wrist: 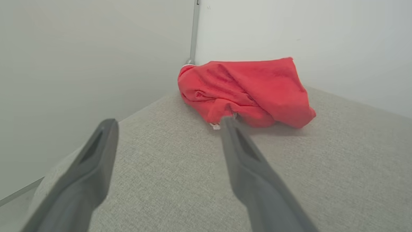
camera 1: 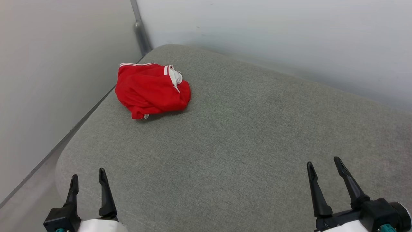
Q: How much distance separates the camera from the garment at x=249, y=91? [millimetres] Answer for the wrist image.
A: Estimated at 332 mm.
